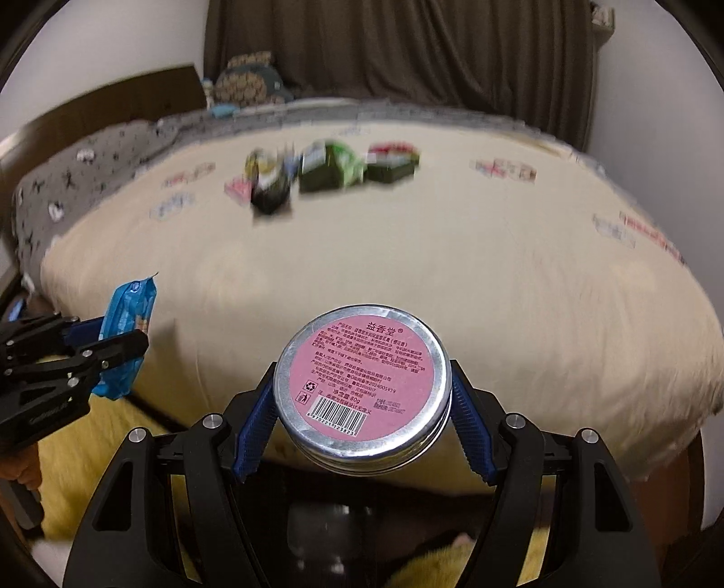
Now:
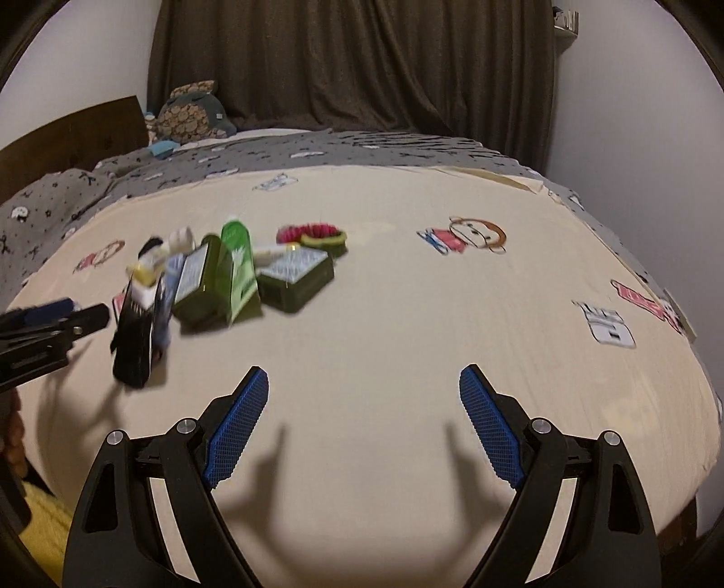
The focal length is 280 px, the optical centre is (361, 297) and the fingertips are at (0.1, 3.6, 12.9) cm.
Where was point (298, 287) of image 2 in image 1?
[395, 172]
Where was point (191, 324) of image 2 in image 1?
[311, 190]
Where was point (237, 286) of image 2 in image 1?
[348, 168]
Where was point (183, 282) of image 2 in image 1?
[307, 164]
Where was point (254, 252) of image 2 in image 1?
[355, 154]
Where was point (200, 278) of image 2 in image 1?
[325, 159]
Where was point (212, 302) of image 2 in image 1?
[332, 173]
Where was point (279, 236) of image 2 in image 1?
[371, 149]
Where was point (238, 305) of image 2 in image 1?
[349, 180]
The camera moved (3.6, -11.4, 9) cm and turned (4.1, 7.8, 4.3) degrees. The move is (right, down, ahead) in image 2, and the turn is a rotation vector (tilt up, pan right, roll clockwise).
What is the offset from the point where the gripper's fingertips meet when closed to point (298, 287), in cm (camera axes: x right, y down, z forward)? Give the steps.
Match in image 1: (395, 172)
Lens distortion: too large to triangulate
Estimated depth: about 21.1 cm
Right of the camera = (x - centre x) * depth / focal length = (298 - 361) * 21.1 / 280 = -4.7 cm
Down from the camera = (y - centre y) * depth / focal length = (287 - 297) * 21.1 / 280 = -0.8 cm
Offset = (right, down, depth) - fingertips = (-4.7, -0.8, 21.1) - (0.1, 3.6, 12.9) = (-4.8, -4.4, 8.2) cm
If I closed now, would that point be between the fingertips? no
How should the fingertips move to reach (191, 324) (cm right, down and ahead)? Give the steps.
Match in image 1: (311, 190)
Lens distortion: too large to triangulate
Estimated depth: about 19.5 cm
Right of the camera: about -13.7 cm
Down from the camera: about 2.2 cm
Offset = (right, down, depth) - fingertips = (-13.7, 2.2, 19.5) - (0.1, 3.6, 12.9) = (-13.8, -1.4, 6.6) cm
If I closed now, would that point be between the fingertips? no
